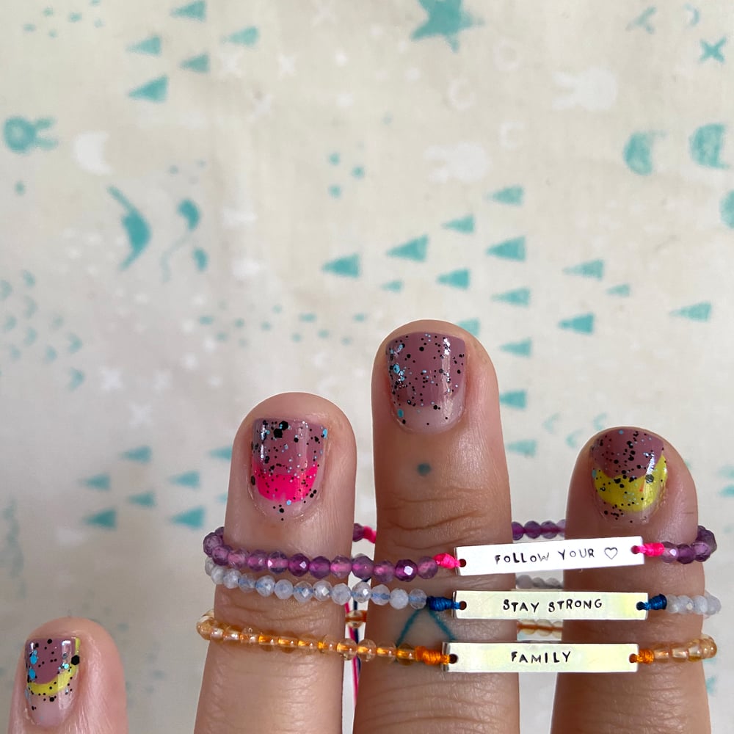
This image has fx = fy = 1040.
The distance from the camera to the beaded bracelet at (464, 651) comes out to 13.2 cm.
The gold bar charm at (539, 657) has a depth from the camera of 13.0 cm.
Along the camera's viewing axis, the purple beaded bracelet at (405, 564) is 13.2 cm out.
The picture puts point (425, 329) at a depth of 13.3 cm.
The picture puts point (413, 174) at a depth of 15.8 cm.
